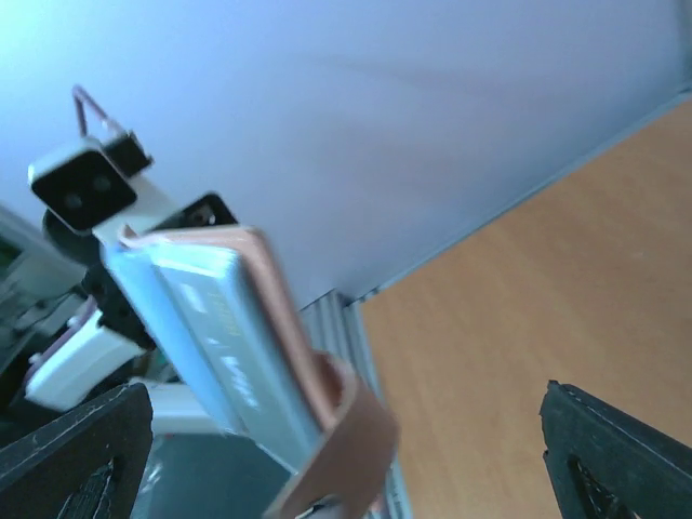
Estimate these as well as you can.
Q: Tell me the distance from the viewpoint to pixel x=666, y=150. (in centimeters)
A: Roughly 60.4 cm from the viewpoint.
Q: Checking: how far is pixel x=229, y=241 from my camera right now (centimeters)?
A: 12.2 cm or so.
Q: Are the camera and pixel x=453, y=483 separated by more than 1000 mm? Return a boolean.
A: False
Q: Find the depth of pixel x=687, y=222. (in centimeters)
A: 52.2 cm.
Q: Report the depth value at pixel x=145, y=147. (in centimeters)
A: 63.9 cm.
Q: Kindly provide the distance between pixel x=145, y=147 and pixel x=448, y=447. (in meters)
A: Approximately 0.598 m.
